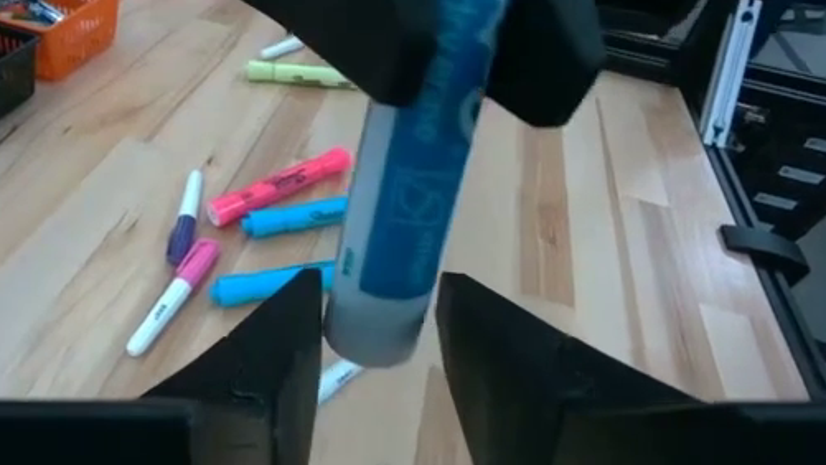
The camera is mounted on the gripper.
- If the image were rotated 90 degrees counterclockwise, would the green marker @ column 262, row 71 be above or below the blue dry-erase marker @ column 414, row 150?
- Below
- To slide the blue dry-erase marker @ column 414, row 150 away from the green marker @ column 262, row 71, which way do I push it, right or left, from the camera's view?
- Right
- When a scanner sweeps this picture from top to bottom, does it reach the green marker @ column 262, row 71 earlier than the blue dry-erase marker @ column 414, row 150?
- Yes
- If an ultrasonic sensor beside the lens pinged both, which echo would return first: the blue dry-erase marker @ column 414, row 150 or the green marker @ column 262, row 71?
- The blue dry-erase marker
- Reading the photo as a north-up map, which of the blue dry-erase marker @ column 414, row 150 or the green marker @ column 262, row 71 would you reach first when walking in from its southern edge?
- The blue dry-erase marker
